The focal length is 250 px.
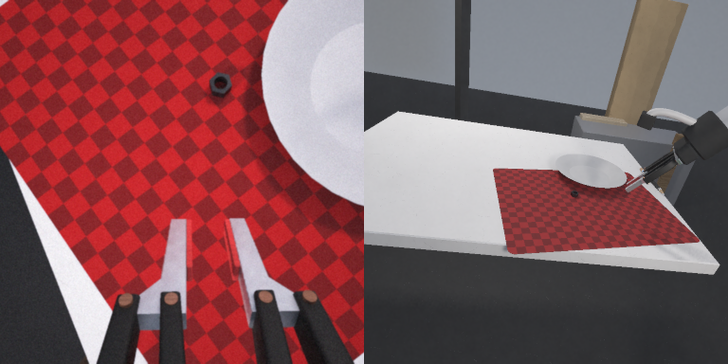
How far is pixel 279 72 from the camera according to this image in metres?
0.184

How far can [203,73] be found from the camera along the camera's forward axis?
207 millimetres

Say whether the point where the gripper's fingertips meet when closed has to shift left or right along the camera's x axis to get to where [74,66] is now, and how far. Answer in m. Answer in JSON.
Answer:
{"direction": "left", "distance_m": 0.105}

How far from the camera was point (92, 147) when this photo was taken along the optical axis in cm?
20.9

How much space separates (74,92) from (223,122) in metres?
0.128

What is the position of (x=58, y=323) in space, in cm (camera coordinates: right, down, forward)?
(-45.5, 52.5, 94.7)

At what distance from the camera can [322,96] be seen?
0.192 meters

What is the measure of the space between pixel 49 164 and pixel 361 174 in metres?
0.243

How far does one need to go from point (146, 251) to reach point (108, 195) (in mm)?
55

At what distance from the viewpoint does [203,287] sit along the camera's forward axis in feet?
0.625

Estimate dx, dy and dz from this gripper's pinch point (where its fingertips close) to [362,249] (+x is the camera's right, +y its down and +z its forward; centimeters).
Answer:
(12.3, 2.8, 5.5)

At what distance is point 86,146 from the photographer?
0.210m

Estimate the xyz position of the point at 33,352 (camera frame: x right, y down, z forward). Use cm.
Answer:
(-54.4, 62.7, 94.5)

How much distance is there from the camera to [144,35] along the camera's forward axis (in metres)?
0.214

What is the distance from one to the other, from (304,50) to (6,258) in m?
1.175

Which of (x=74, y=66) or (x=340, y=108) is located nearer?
(x=340, y=108)

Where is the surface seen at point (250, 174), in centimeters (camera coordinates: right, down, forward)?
(5.5, -0.6, 19.5)

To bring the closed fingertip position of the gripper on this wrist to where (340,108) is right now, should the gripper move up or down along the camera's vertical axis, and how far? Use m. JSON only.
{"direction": "up", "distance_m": 0.080}

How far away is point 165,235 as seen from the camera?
197mm

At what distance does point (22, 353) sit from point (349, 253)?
1196mm

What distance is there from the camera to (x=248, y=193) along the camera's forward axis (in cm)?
19.4

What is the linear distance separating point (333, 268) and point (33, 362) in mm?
1169
